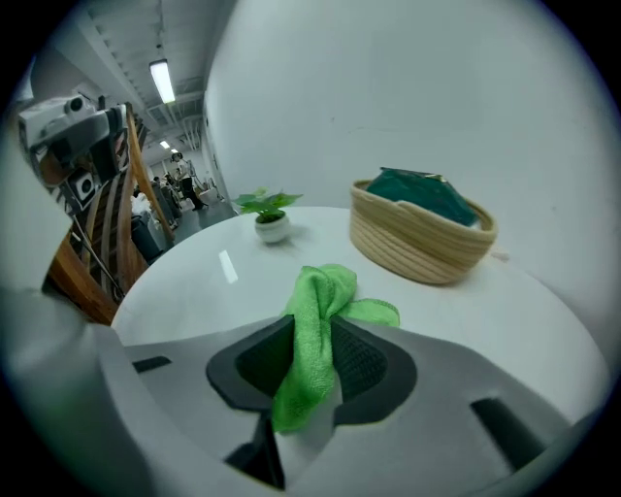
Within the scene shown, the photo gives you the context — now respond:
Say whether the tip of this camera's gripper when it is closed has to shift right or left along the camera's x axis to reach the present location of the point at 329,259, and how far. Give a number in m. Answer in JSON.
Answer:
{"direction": "right", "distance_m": 0.033}

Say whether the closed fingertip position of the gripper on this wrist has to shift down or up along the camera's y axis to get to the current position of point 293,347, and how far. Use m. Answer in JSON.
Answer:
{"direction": "down", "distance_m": 0.024}

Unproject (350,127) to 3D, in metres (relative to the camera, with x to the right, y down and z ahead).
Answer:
(0.098, -0.289, 0.305)

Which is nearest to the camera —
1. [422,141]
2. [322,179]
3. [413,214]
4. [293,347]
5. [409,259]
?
[293,347]

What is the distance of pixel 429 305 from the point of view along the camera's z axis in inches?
5.21

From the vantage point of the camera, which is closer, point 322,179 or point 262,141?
point 322,179

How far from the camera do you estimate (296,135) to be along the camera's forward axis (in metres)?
0.469

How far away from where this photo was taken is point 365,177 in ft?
1.127

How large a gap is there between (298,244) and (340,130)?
0.329 metres

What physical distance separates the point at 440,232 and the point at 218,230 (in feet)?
1.376

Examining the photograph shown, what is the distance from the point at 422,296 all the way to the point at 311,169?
49.4cm

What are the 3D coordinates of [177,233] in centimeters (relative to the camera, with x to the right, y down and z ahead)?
(-246.8, -16.8, 210.9)

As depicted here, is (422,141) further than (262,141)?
No

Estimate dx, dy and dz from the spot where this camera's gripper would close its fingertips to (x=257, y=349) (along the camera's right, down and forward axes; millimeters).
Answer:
(-21, 2, -45)

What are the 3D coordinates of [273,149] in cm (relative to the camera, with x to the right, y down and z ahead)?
(-19.0, -45.6, 63.5)

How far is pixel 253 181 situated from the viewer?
1.004 m

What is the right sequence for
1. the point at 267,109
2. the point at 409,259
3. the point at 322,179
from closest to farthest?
the point at 409,259 < the point at 322,179 < the point at 267,109

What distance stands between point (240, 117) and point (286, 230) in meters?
1.121

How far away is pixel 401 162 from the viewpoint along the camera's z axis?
258mm

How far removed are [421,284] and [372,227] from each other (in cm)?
10.0

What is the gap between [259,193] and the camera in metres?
0.231

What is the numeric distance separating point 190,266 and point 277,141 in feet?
2.021

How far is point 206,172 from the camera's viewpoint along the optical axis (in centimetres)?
331.1

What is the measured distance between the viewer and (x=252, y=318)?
0.147 meters

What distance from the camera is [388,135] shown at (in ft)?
0.816

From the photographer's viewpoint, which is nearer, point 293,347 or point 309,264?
point 293,347

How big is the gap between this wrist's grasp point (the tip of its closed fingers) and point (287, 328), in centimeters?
1.9
